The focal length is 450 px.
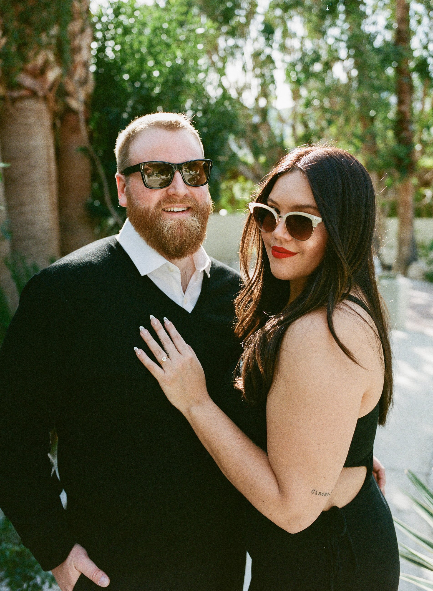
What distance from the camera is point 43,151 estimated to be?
4383 millimetres

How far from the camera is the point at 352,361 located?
1.37 m

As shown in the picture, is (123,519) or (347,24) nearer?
(123,519)

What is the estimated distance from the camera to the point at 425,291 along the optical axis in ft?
43.9

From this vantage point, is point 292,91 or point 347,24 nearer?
point 347,24

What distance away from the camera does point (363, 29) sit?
10695mm

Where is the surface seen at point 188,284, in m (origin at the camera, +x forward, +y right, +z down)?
(1.98, -0.12, -0.05)

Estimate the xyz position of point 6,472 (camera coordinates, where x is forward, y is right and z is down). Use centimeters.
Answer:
(169, -79, 67)

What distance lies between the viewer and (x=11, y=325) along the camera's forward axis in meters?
1.70

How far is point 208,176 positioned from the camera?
2041 mm

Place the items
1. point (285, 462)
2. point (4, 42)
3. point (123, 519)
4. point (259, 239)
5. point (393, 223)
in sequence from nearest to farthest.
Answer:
point (285, 462) < point (123, 519) < point (259, 239) < point (4, 42) < point (393, 223)

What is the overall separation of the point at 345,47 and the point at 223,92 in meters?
5.57

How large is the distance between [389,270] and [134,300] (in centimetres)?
1708

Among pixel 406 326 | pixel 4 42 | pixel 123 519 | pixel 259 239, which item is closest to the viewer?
pixel 123 519

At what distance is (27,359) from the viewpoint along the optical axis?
1648 mm

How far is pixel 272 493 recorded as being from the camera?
4.65 ft

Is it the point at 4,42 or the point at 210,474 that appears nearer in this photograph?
the point at 210,474

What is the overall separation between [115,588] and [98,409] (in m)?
0.66

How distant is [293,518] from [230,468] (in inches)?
9.9

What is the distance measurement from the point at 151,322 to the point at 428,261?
16.1 meters

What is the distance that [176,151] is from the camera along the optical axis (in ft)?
6.35

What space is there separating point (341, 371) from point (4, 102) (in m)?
4.18

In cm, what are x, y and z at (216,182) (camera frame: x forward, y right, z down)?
(657, 0, -165)
